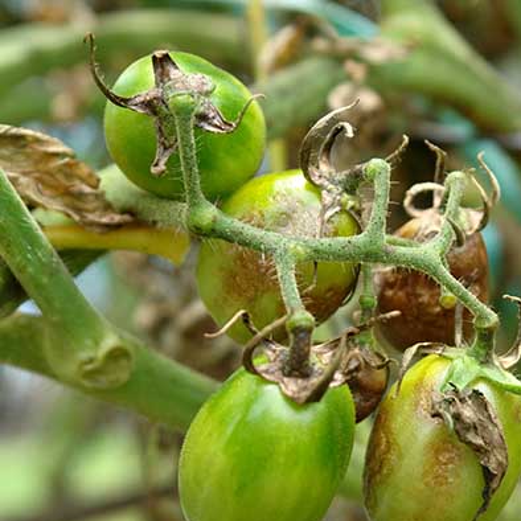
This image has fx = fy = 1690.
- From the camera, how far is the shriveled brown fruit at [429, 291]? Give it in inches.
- 15 inches
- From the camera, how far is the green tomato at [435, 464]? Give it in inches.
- 13 inches
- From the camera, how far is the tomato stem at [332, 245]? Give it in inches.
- 13 inches
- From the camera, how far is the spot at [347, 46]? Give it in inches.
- 20 inches
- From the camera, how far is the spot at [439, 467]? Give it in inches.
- 13 inches
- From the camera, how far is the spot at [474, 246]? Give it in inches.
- 15 inches
